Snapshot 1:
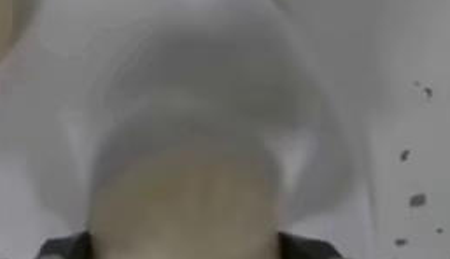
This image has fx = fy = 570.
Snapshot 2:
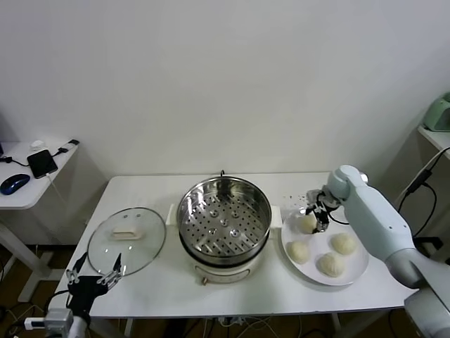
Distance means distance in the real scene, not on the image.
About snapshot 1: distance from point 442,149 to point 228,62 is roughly 11 cm
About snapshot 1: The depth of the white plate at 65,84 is 22 cm.
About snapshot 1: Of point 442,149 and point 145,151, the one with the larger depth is point 442,149.
